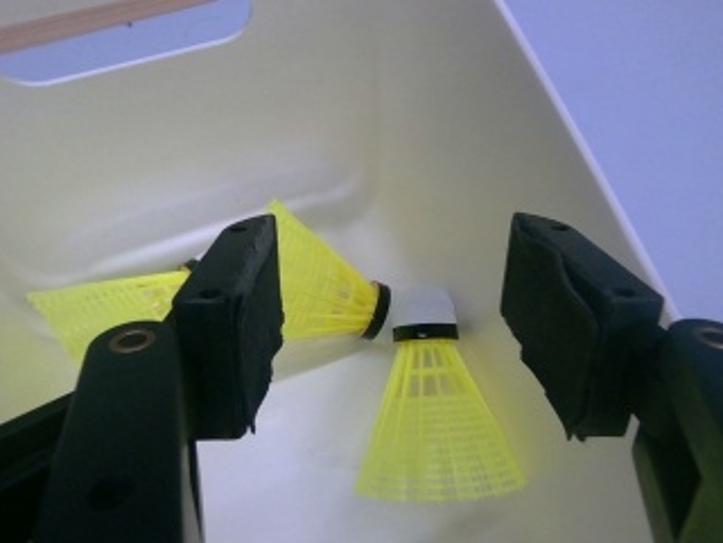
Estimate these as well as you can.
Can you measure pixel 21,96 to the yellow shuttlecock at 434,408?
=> ~0.178 m
